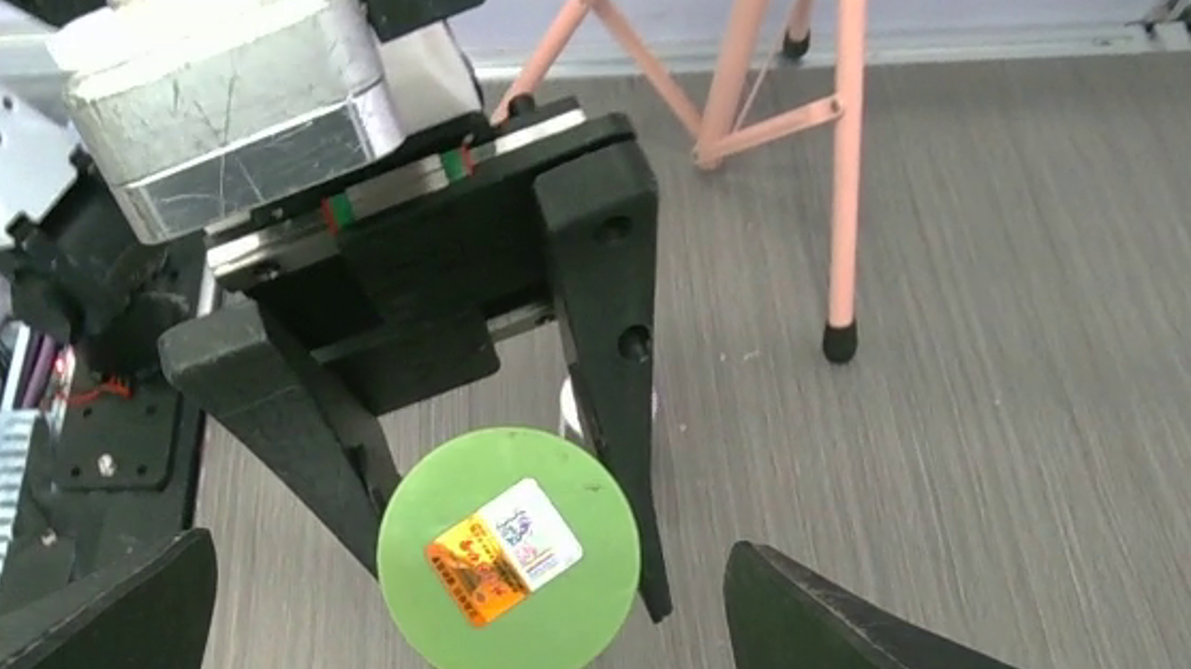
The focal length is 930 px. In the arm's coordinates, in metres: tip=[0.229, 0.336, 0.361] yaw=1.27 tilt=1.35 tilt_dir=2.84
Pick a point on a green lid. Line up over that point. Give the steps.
Green lid: pixel (509, 535)
Where the gripper would land: (464, 604)
Offset right in the image: about 0.009 m
Offset up in the image: about 0.012 m
Image right, in the arm's axes = (cos(yaw), sin(yaw)) = (cos(1.27), sin(1.27)) = (0.296, 0.955)
Image up, in the arm's axes = (-sin(yaw), cos(yaw)) = (-0.955, 0.296)
Move = offset right * image right + offset up * image up = 0.009 * (0.296, 0.955) + 0.012 * (-0.955, 0.296) = (-0.009, 0.012) m
Target = tip + move = (0.229, 0.336) + (-0.009, 0.012) = (0.220, 0.348) m
Distance to move = sqrt((-0.009)^2 + 0.012^2) = 0.015 m
Lined up before moving (within 0.02 m)? 0.015 < 0.02, so yes
